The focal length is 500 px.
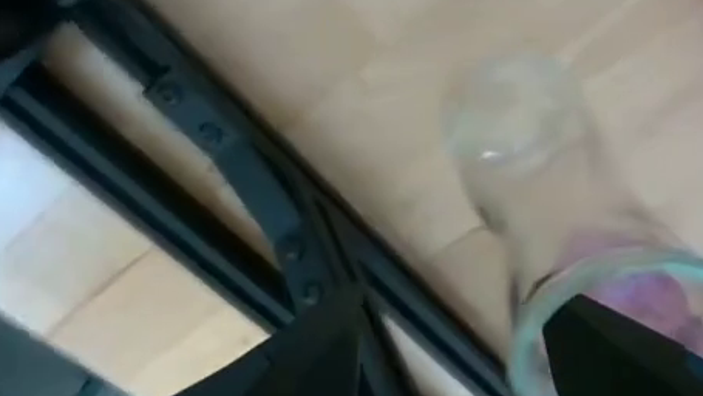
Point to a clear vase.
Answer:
[526, 150]

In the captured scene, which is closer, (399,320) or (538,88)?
(538,88)

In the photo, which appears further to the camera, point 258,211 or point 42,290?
point 42,290

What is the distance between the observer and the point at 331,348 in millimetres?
76

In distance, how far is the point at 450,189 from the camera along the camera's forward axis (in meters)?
0.232

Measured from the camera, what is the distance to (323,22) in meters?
0.202

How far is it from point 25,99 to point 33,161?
39 mm

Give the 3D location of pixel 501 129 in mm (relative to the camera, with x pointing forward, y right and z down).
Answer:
(216, 66, -30)

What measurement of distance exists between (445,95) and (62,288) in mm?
220

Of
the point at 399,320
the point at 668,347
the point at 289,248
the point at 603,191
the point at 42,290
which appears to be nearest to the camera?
the point at 668,347

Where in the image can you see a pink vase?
[648,297]

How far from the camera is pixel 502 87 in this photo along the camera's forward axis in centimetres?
20.7

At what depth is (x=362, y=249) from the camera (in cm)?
23.6

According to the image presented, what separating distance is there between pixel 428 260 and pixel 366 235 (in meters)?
0.038

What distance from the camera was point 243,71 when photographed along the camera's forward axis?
216 millimetres

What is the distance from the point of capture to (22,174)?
24.6 cm

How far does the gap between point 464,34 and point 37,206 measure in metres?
0.213

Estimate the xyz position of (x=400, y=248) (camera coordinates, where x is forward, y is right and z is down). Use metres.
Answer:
(0.251, 0.025, 0.025)

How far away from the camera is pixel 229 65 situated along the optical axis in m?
0.215
